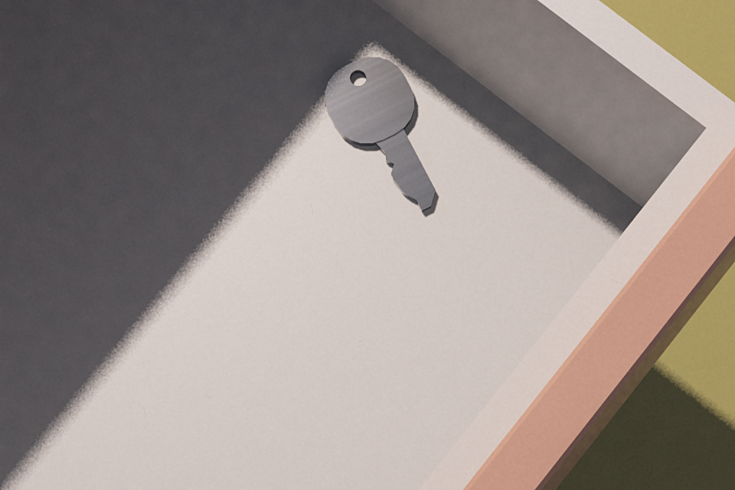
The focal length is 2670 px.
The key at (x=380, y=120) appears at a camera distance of 26 inches.
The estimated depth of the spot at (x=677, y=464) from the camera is 31 inches.
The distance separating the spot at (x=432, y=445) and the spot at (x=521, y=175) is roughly 3 inches.
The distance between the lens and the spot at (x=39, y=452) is 25 inches.
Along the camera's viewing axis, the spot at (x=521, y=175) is 26 inches out.
